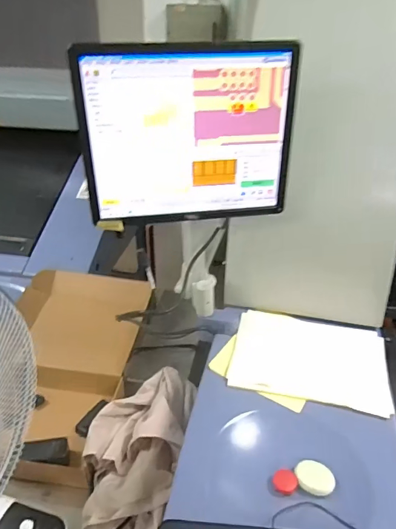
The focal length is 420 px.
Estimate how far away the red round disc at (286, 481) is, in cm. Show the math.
Edges: (271, 481), (298, 481)
Actual size: about 4.3 cm
Apparent size = 298 - 271 = 27 px
Distance from the camera = focal length * actual size / apparent size = 420 * 4.3 / 27 = 66.9 cm
